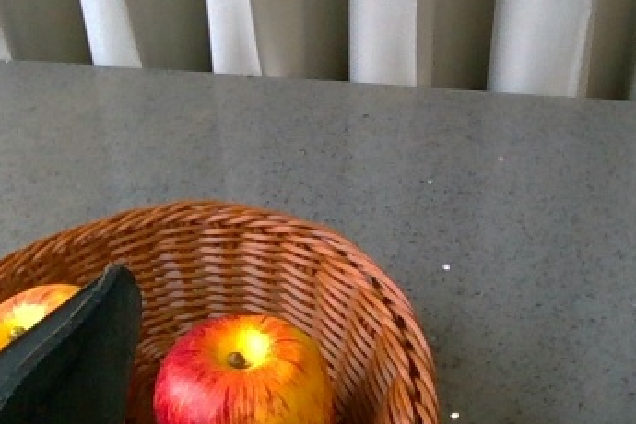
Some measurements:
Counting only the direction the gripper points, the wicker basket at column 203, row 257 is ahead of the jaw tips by 24cm.
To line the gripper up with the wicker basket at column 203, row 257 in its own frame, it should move 10cm to the left and 19cm down.
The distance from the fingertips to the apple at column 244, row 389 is 21cm.
